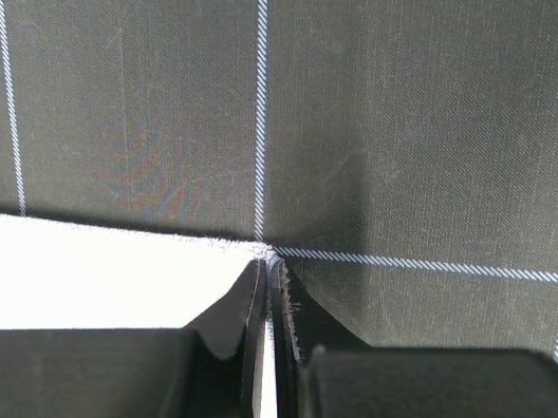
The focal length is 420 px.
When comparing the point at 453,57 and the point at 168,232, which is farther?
the point at 168,232

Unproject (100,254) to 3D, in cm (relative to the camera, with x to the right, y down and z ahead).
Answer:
(-7.3, 1.9, 16.8)

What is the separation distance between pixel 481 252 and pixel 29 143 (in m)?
0.18

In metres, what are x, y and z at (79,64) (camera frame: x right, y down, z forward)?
(-0.077, -0.056, 0.160)

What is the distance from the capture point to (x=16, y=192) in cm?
17.9

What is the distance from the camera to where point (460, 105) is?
0.13 meters

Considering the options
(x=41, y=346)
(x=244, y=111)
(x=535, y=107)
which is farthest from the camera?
(x=244, y=111)

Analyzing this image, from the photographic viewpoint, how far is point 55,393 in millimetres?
30

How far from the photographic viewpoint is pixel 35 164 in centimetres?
17.4

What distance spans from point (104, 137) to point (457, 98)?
129mm

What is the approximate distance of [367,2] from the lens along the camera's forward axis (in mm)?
131

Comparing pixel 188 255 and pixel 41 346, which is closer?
pixel 41 346

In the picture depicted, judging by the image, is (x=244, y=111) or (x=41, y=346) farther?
(x=244, y=111)

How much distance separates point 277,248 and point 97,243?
7.5 cm

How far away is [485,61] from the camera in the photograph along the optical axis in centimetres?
12.6

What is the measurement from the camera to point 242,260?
0.15m

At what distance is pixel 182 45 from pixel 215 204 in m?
0.06

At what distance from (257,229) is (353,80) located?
0.06m

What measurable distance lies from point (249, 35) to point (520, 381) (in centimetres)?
13.5

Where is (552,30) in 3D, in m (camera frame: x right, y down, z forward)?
(0.079, -0.051, 0.120)

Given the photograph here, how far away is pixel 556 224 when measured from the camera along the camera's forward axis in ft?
0.42

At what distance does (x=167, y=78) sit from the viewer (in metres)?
0.15

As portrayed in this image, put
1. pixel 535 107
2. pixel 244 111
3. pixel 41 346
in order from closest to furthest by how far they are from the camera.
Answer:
pixel 41 346 < pixel 535 107 < pixel 244 111
